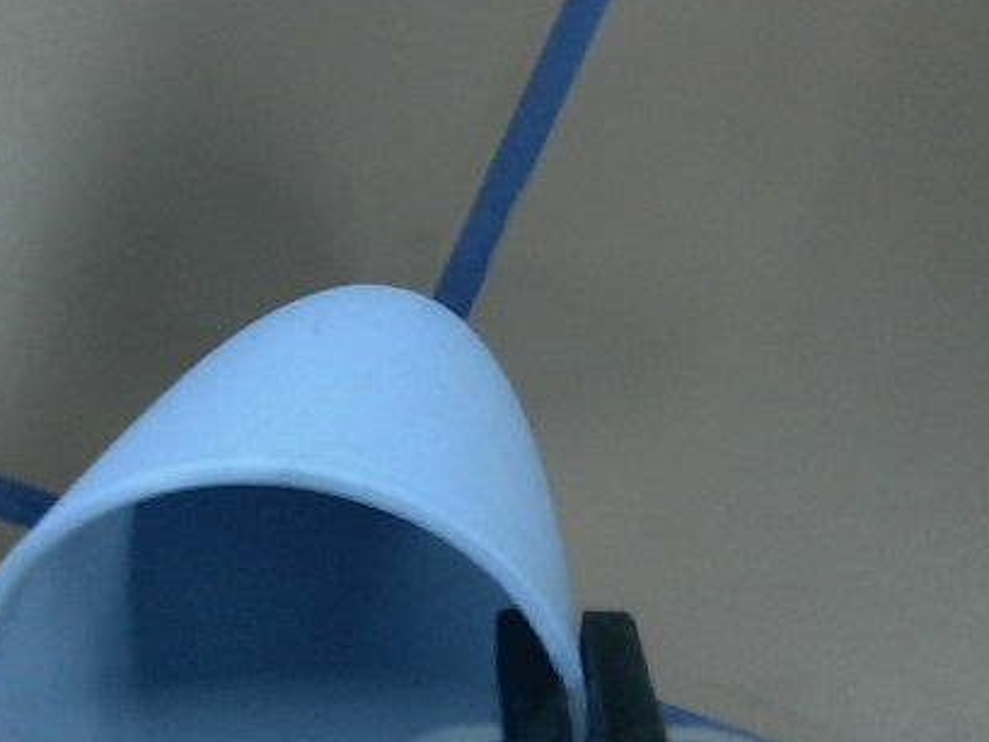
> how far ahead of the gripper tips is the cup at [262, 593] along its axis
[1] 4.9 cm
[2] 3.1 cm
[1]
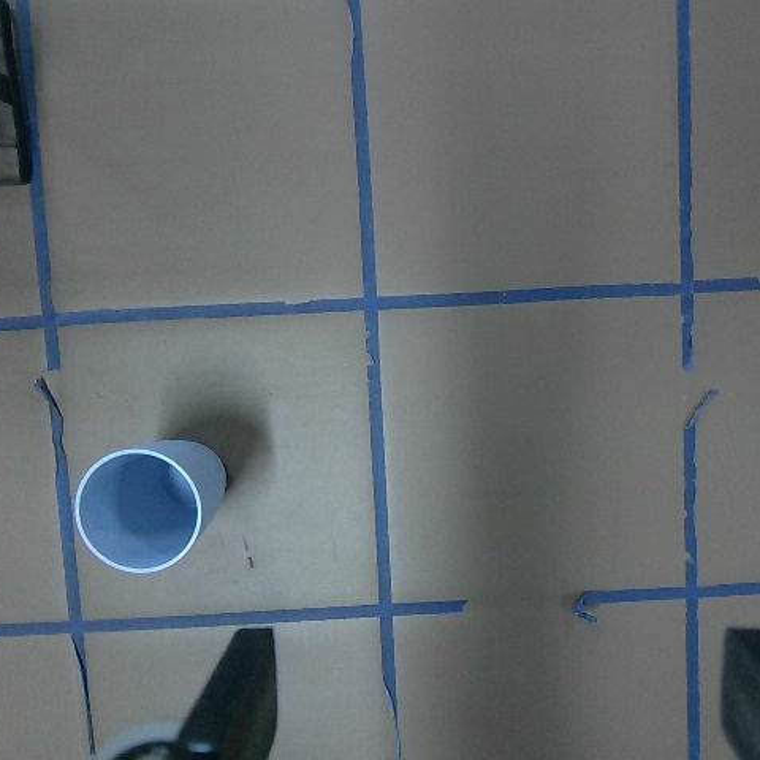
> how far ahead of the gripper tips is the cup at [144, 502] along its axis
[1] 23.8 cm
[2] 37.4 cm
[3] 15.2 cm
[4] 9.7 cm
[2]
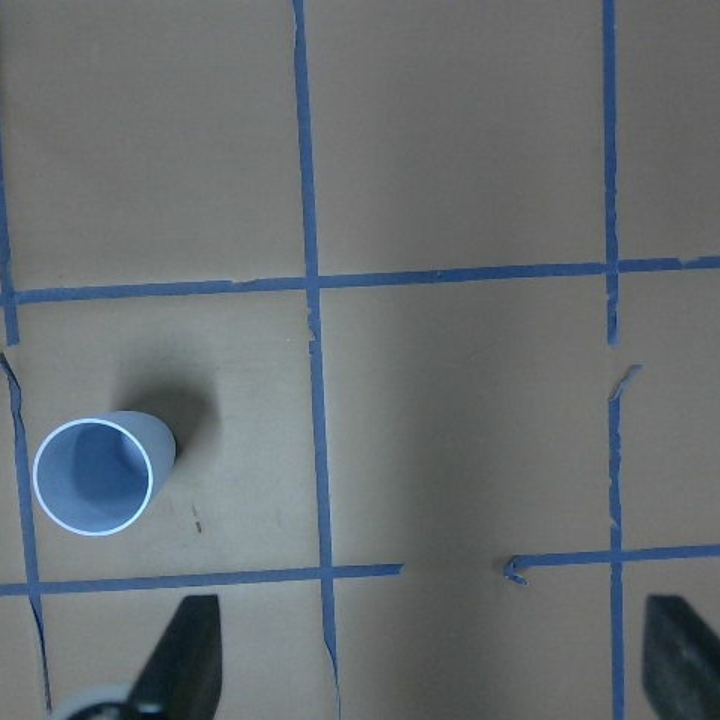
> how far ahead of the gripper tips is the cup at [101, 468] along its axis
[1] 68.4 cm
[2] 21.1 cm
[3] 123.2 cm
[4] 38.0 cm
[4]
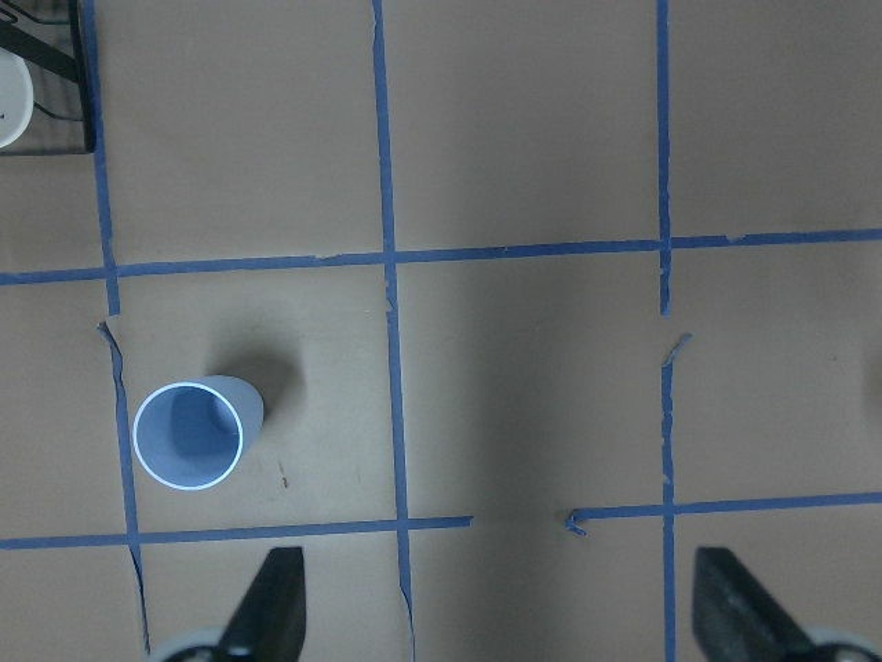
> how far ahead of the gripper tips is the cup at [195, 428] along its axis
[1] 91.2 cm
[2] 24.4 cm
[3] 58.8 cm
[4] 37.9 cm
[4]
